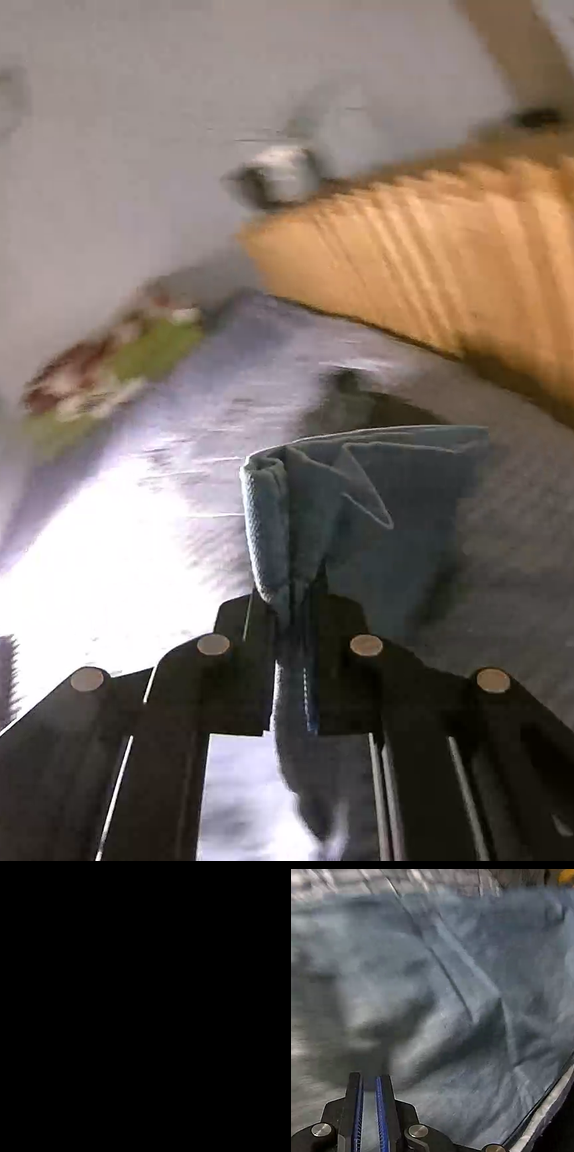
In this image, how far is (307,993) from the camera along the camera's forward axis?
0.513 ft

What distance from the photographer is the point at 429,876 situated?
11.31 inches

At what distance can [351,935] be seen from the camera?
0.20m

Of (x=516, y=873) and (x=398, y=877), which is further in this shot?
(x=516, y=873)

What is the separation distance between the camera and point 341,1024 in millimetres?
164

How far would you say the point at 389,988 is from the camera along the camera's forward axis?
196mm

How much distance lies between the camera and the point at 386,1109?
8.9 centimetres

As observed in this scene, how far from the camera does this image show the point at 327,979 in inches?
6.68

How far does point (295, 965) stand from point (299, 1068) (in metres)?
0.07

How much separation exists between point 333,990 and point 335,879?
0.12 meters

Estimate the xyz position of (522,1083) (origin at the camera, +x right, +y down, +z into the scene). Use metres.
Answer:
(0.098, 0.075, 0.243)

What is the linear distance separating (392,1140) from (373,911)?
0.659 feet

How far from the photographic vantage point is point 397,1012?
19.0 centimetres

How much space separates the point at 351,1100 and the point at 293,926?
5.79 inches

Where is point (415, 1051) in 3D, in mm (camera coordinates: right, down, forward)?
(-13, 31, 189)

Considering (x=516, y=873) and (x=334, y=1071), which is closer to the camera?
(x=334, y=1071)

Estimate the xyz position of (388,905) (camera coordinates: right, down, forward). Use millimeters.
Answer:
(-39, -104, 229)

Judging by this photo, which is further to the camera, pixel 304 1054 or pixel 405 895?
pixel 405 895

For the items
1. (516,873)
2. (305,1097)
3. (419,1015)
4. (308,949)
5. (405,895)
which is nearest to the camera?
(305,1097)

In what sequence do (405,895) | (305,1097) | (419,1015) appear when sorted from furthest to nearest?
(405,895) > (419,1015) > (305,1097)

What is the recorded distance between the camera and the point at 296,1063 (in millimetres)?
137

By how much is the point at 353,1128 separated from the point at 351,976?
0.13m
